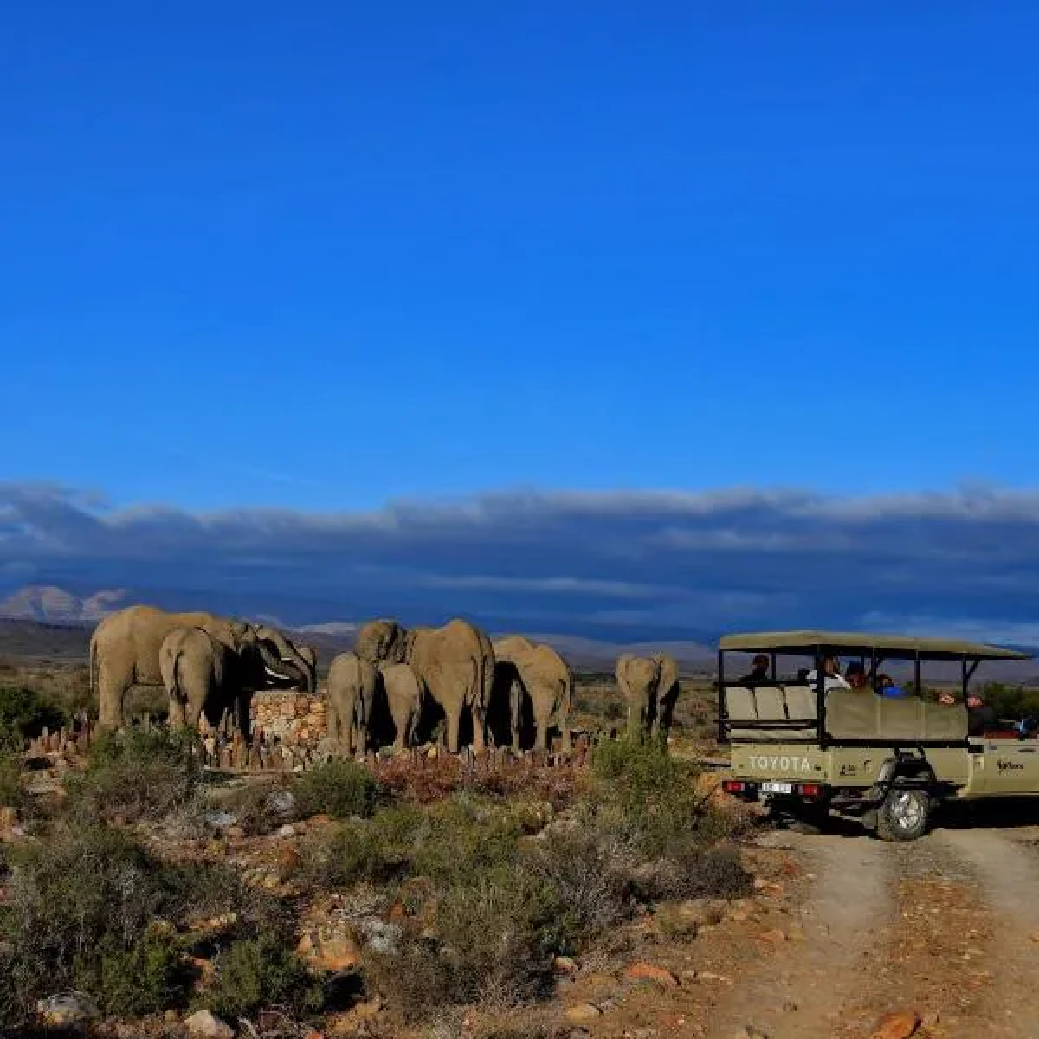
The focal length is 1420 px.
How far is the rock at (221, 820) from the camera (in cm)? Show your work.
Endpoints: (206, 822), (236, 818)
Physical size ≈ 36.6 cm
Size in the image = sqrt((236 - 206)^2 + (822 - 818)^2) = 30 px
Distance from the camera = focal length * physical size / size in the image = 1420 * 36.6 / 30 = 1732.4 cm
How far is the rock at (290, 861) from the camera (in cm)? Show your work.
Endpoints: (286, 844), (286, 881)
Physical size ≈ 39.7 cm
Size in the image = 881 - 844 = 37 px
Distance from the camera = focal length * physical size / size in the image = 1420 * 39.7 / 37 = 1523.6 cm
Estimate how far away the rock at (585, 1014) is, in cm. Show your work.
Endpoints: (566, 1017), (599, 1009)
Physical size ≈ 25.2 cm
Size in the image = sqrt((599 - 566)^2 + (1017 - 1009)^2) = 34 px
Distance from the camera = focal length * physical size / size in the image = 1420 * 25.2 / 34 = 1052.5 cm
